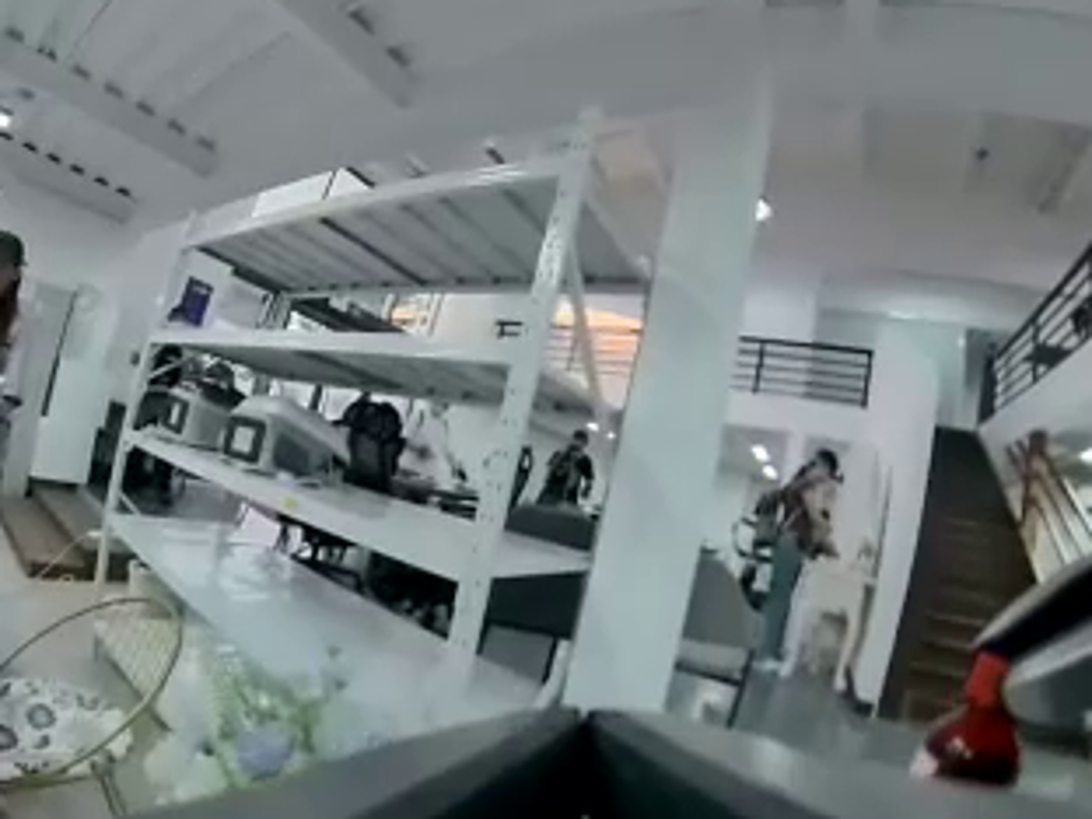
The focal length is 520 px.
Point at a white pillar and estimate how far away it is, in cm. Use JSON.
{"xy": [673, 428], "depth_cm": 131.3}
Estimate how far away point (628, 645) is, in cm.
125.4
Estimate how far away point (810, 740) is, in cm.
216.6
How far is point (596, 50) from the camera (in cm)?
169.9
